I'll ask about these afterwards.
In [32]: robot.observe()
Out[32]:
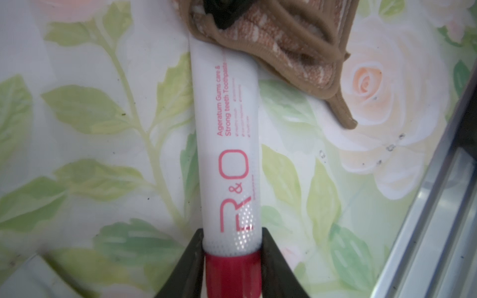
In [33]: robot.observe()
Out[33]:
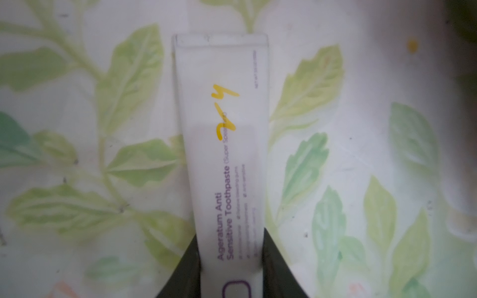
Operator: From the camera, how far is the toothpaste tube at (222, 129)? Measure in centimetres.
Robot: 8.5cm.
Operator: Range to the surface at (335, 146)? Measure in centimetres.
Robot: 9.5cm.
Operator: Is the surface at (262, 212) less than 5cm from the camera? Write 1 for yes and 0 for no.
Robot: 0
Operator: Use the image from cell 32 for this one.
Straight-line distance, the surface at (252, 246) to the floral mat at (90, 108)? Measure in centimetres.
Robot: 11.5cm.
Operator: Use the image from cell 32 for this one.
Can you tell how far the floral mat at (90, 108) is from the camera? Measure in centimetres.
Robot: 9.8cm.
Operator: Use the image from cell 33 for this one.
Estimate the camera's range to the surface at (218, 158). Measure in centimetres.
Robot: 8.5cm.
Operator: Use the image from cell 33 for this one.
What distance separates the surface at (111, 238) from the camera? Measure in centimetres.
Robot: 9.2cm.
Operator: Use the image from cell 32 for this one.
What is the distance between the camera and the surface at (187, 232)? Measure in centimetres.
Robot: 9.8cm.
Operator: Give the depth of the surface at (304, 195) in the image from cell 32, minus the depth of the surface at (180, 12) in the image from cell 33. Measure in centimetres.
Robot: 2.9cm.
